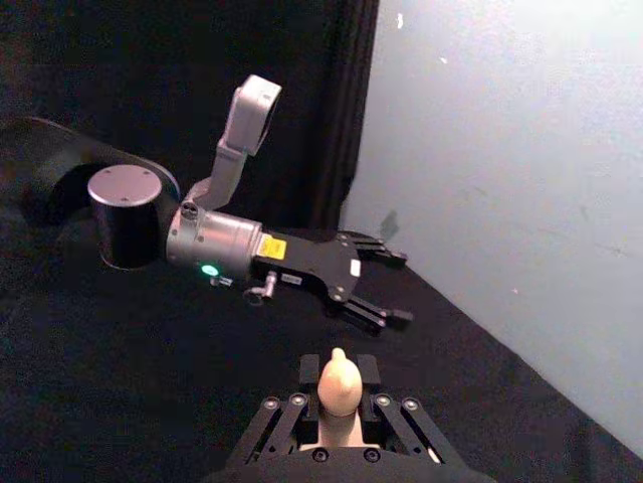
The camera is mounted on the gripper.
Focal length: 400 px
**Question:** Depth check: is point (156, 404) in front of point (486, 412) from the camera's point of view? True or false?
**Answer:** true

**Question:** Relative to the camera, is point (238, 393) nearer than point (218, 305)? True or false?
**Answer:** true

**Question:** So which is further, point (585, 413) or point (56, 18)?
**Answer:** point (56, 18)

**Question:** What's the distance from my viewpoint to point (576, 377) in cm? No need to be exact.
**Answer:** 46 cm

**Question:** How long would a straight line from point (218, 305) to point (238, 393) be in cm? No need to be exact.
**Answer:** 16 cm

